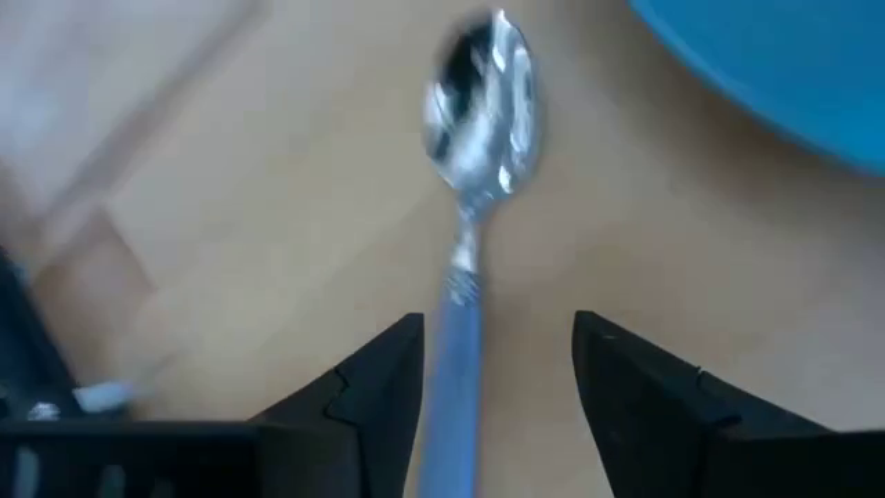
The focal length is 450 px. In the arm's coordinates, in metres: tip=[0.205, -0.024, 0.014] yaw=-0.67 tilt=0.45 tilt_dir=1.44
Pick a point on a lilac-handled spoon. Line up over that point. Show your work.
Lilac-handled spoon: pixel (469, 278)
Where the gripper would land: (503, 317)
Offset right in the picture ≈ -0.010 m
Offset up in the picture ≈ 0.013 m
Picture right, in the arm's axes = (cos(yaw), sin(yaw)) = (cos(-0.67), sin(-0.67)) = (0.784, -0.621)
Picture up, in the arm's axes = (-sin(yaw), cos(yaw)) = (0.621, 0.784)
Move = offset right × picture right + offset up × picture up = -0.010 × (0.784, -0.621) + 0.013 × (0.621, 0.784) = (0.000, 0.016) m
New position = tip + move = (0.205, -0.024) + (0.000, 0.016) = (0.205, -0.008) m
Length of the move = √(0.000² + 0.016²) = 0.016 m
Lined up already (within 0.02 m)? 0.016 < 0.02, so yes
